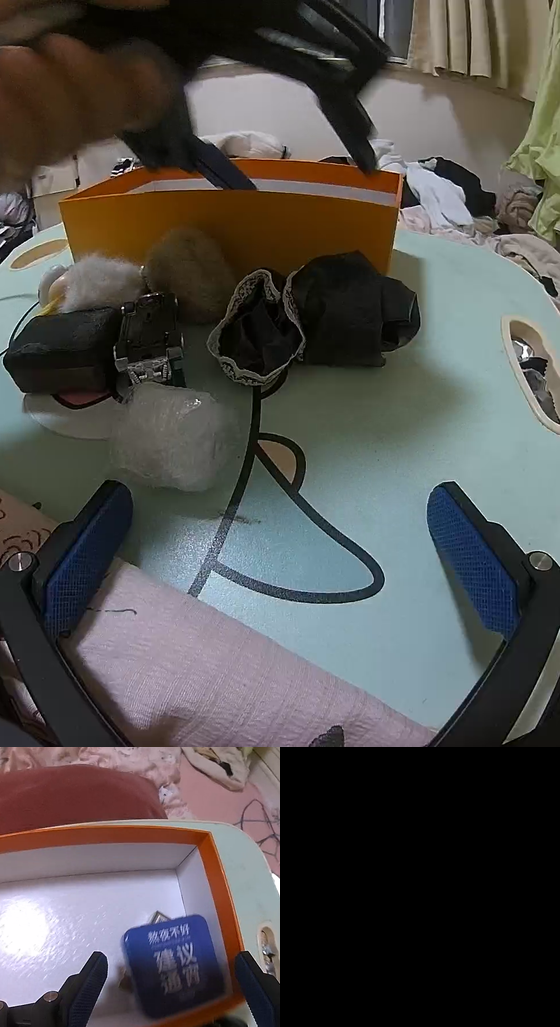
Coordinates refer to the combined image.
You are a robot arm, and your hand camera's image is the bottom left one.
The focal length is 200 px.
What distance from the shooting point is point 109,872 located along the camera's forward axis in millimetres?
182

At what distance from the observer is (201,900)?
160 millimetres

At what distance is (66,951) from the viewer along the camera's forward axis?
151 millimetres

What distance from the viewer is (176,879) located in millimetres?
196

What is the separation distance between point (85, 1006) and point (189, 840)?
13.3cm

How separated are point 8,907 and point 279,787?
96.5cm

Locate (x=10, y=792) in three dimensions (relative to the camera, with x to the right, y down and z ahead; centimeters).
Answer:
(-17.2, -12.1, 20.4)

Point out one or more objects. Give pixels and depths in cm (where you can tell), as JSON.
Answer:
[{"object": "blue tin", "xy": [175, 963]}, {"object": "orange box", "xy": [223, 887], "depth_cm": 13.5}]

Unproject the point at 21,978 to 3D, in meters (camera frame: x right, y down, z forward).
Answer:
(-0.099, 0.071, 0.133)

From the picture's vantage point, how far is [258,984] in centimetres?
6.8

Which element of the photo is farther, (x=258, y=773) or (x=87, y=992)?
(x=258, y=773)

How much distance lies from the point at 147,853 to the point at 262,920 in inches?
6.64

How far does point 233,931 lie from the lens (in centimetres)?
12.6

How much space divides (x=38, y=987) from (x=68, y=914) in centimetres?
6.6

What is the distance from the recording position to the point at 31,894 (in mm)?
160

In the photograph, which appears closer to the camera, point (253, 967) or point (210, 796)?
point (253, 967)

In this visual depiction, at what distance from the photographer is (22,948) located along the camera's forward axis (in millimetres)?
143

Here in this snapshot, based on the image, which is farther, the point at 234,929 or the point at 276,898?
the point at 276,898
